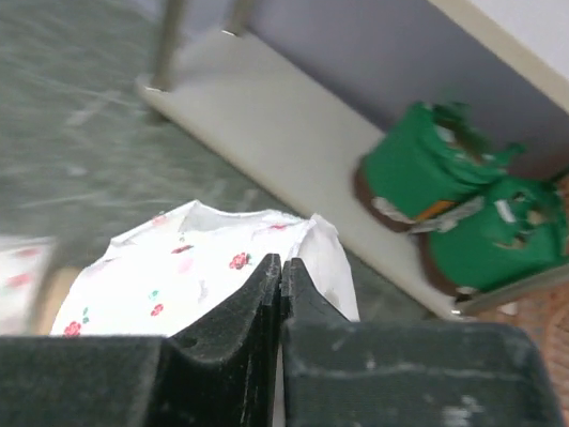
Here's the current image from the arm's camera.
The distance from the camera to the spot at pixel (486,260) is 44.4cm.
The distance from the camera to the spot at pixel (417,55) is 53.8cm.
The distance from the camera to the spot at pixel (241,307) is 9.4cm.
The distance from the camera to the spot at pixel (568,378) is 58.7cm.
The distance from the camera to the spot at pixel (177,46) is 45.3cm.
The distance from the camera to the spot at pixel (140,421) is 3.2cm.
